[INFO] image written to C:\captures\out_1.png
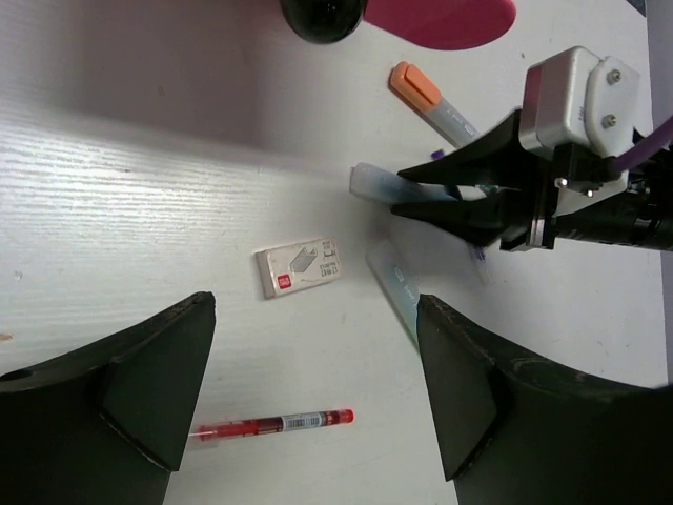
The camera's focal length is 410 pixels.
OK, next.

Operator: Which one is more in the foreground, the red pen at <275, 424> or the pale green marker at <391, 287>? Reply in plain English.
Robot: The red pen, I think.
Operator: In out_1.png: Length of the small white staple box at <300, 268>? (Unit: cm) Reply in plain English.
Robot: That's around 5.6 cm.
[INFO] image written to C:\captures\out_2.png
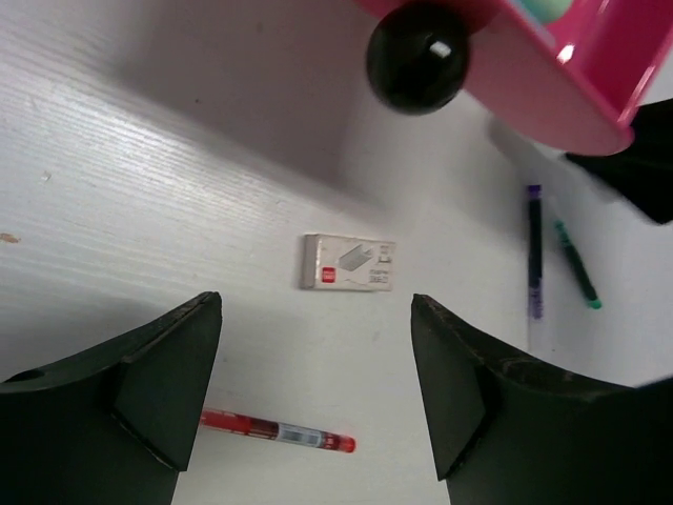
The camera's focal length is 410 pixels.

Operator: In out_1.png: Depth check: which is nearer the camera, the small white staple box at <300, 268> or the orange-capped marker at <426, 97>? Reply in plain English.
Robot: The small white staple box, I think.
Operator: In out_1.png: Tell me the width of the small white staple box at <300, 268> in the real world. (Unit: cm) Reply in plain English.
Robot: I'd say 2.9 cm.
